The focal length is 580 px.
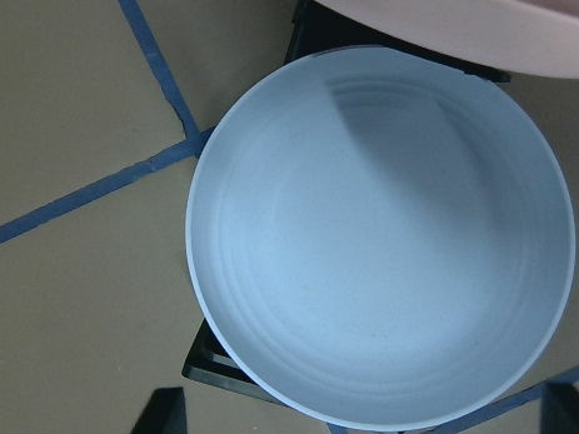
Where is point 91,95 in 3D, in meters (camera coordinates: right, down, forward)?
(-0.119, -0.073, 0.352)

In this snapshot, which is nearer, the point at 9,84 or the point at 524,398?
the point at 9,84

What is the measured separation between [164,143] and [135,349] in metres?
0.134

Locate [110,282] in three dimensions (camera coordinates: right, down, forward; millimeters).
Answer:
(-112, 41, 372)

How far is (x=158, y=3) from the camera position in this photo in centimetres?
34.1

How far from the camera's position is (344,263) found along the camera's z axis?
0.344 metres

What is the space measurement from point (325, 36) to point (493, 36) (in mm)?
164

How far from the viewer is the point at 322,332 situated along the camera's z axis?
33.8 cm

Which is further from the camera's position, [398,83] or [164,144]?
[164,144]

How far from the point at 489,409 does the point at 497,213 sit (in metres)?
0.143

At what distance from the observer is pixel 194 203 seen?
303mm

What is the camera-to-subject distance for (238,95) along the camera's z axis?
349mm

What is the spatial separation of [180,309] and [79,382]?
0.082 meters

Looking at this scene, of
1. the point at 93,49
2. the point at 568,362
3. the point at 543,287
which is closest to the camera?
the point at 543,287

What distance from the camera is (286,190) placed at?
33.8 centimetres

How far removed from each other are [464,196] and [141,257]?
0.200m

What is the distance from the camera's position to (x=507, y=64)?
7.07 inches

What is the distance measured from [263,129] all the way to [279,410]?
188 millimetres

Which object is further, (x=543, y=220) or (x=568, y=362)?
(x=568, y=362)

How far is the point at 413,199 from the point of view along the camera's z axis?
13.35 inches

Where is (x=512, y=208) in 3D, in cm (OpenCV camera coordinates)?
(12.3, -0.5, 31.7)

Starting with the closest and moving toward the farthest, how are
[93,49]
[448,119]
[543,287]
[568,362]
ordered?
[543,287] < [448,119] < [93,49] < [568,362]

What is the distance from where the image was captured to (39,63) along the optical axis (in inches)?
13.75
